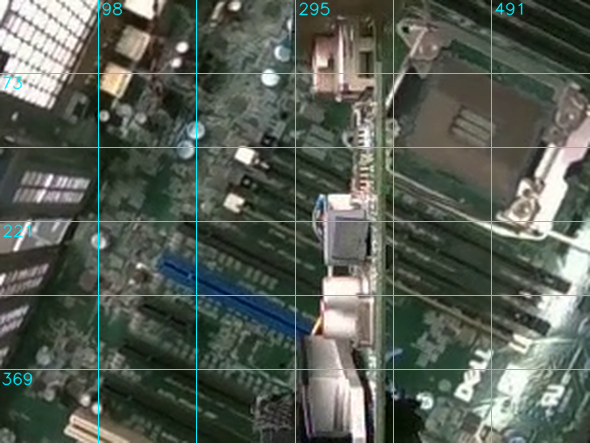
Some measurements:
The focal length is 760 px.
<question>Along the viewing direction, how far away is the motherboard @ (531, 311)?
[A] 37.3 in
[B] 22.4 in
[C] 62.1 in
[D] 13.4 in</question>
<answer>[D] 13.4 in</answer>
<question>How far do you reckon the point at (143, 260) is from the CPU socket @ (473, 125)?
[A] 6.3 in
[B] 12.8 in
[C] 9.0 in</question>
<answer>[A] 6.3 in</answer>
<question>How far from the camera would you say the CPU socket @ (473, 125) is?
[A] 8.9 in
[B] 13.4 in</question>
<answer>[B] 13.4 in</answer>
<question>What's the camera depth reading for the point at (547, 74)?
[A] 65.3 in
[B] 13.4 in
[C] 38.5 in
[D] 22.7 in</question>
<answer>[B] 13.4 in</answer>
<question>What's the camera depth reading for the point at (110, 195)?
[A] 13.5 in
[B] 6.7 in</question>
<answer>[A] 13.5 in</answer>
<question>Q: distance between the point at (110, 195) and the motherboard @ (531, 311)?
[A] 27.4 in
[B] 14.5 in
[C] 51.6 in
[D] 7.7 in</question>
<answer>[D] 7.7 in</answer>
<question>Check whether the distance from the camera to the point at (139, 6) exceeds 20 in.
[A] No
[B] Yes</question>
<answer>[A] No</answer>
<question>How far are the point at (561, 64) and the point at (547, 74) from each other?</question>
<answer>0.3 in</answer>
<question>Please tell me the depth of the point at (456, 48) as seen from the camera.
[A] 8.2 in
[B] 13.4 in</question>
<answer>[B] 13.4 in</answer>
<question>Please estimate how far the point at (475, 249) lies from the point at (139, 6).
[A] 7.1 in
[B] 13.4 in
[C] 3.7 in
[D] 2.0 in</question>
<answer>[A] 7.1 in</answer>
